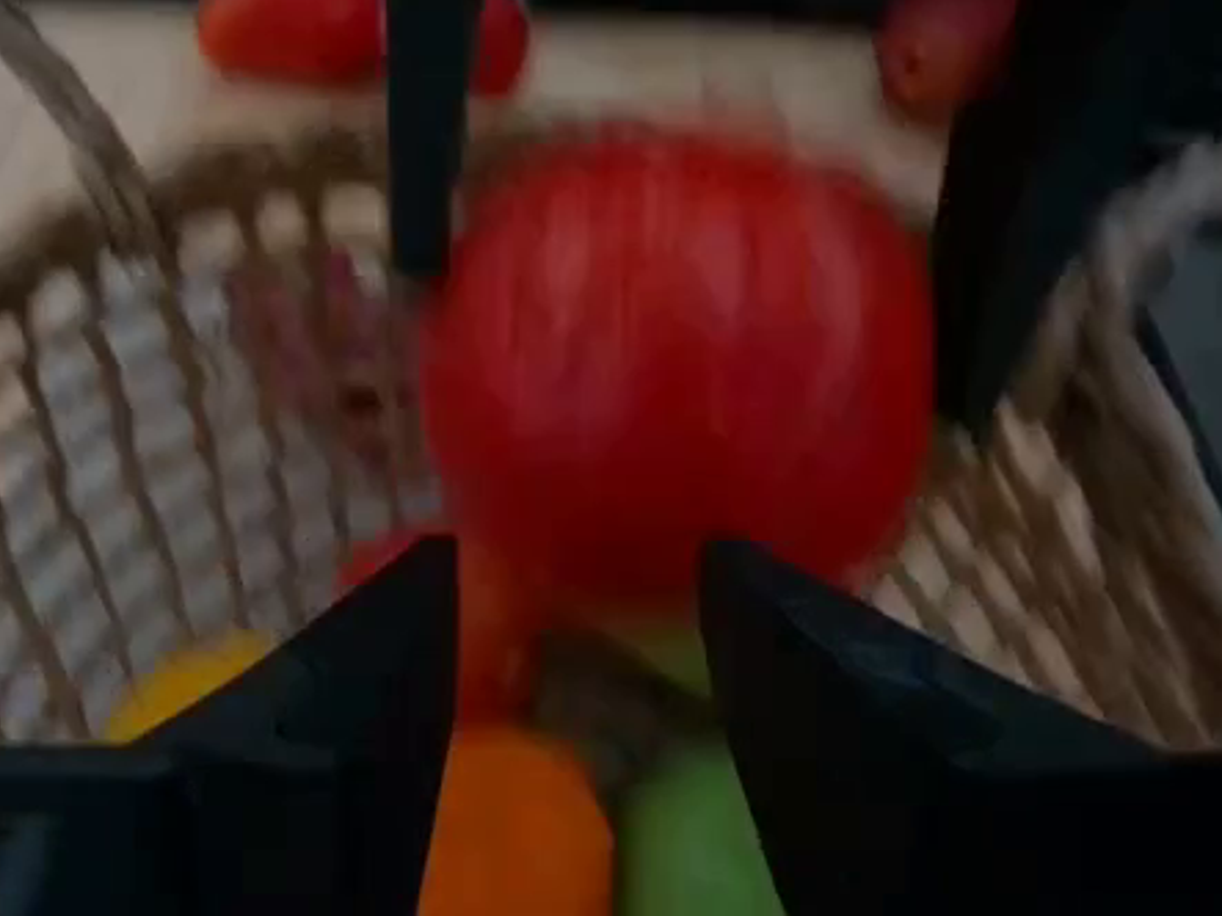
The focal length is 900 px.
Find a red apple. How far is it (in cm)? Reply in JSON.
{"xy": [674, 362], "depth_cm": 11.8}
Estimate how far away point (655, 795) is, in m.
0.28
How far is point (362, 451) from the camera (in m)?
0.35
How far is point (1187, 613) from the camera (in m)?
0.17
